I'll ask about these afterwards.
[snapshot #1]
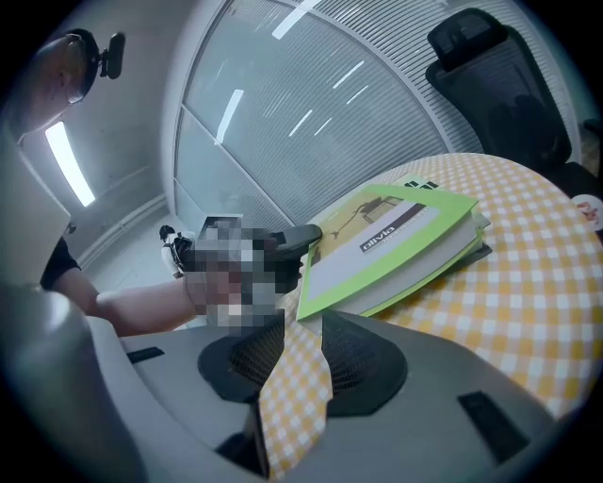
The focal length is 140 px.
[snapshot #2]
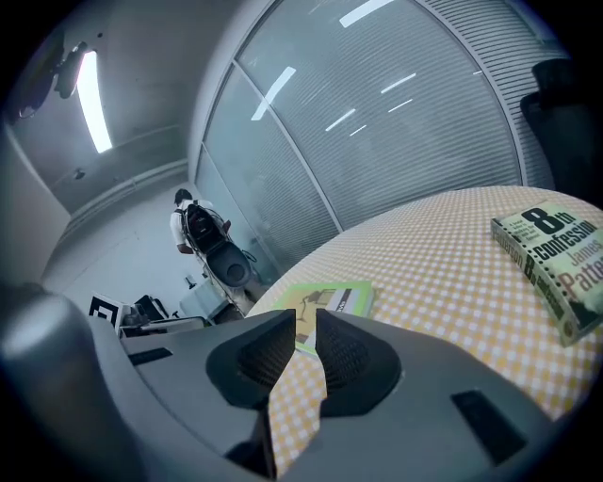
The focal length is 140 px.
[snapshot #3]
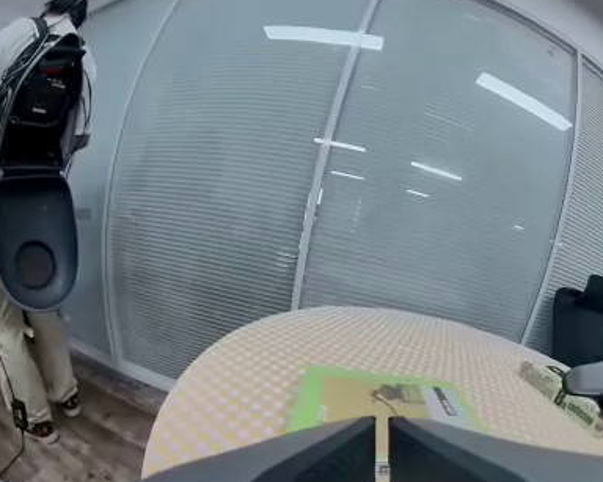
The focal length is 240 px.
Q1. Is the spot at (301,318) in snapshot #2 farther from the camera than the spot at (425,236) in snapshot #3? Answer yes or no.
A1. no

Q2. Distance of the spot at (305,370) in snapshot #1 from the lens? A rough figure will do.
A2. around 5 inches

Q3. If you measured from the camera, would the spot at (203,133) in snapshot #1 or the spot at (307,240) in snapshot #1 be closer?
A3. the spot at (307,240) in snapshot #1

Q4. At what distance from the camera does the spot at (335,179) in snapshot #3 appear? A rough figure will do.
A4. around 36 inches

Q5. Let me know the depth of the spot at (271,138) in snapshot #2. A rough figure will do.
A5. around 35 inches

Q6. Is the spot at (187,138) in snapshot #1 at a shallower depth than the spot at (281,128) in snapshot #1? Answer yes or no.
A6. no

